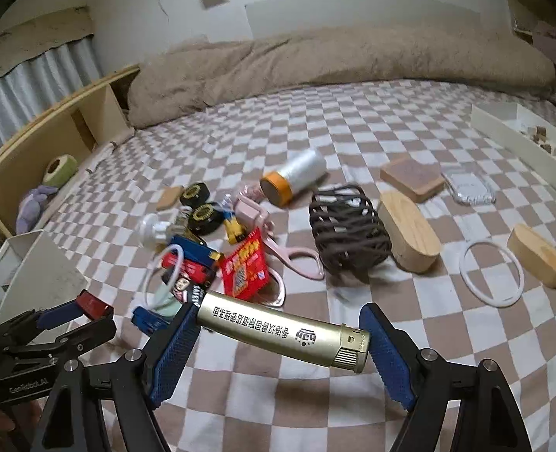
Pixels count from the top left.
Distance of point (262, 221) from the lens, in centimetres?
23.3 centimetres
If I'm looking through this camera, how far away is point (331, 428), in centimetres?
11.4 centimetres
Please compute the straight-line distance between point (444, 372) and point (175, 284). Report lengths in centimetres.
22.6 centimetres
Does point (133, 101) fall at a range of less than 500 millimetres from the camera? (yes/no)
no
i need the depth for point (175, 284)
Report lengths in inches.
8.5 inches
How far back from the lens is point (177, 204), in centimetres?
38.0 centimetres
